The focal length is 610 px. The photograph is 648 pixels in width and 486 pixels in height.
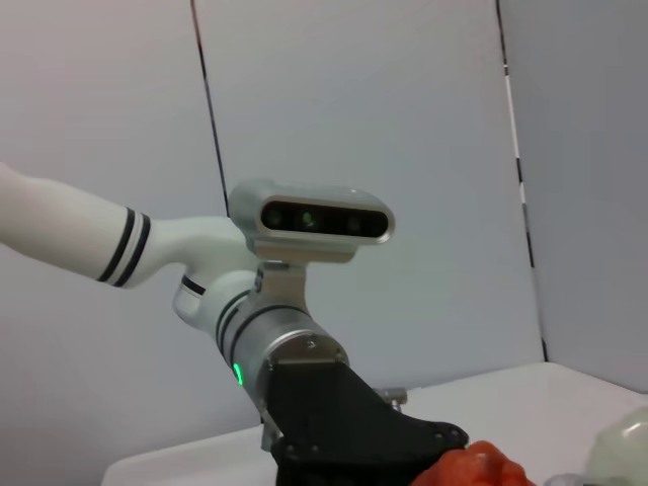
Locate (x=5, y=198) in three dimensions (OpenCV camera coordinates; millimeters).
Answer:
(-201, -28, 383)

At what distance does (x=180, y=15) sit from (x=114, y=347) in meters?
0.418

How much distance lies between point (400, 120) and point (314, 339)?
0.551m

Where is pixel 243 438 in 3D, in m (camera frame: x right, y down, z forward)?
(-0.105, 0.234, 0.743)

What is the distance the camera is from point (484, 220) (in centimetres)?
83.8

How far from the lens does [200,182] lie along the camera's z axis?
0.780 metres

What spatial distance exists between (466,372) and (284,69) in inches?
18.70

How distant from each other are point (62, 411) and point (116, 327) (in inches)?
4.67

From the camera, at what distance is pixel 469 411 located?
2.354 feet

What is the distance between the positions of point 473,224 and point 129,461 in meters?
0.529

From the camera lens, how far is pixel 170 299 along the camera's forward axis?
0.779m

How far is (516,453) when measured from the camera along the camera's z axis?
0.593 metres

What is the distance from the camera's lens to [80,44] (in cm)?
74.3

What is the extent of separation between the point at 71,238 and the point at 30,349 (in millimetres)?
426

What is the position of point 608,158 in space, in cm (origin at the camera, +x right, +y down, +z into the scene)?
(30.4, -9.5, 67.8)

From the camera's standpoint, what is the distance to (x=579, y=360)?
0.796 m

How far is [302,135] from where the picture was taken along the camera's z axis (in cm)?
79.4

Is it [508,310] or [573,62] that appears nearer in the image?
[573,62]

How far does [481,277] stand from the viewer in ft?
2.768

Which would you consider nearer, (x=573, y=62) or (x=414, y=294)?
(x=573, y=62)
